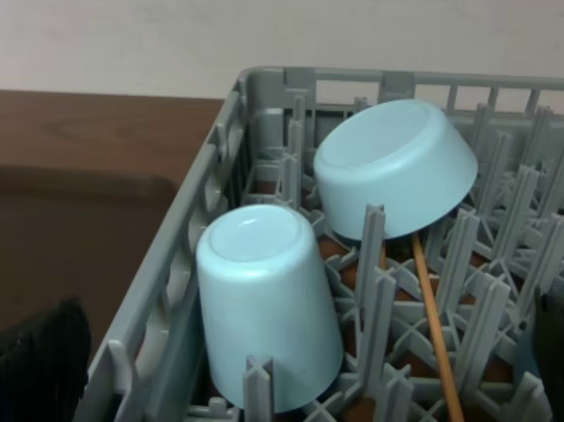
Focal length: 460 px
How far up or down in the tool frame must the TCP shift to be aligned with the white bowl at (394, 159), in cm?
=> down by 4.1 cm
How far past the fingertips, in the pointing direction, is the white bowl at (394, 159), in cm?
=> around 18.6 cm
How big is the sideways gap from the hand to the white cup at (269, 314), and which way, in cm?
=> left by 1.4 cm
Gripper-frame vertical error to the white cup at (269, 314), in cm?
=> down by 7.1 cm
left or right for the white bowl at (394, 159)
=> right
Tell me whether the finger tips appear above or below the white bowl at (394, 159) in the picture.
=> below
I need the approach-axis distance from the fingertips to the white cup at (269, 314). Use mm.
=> around 84 mm
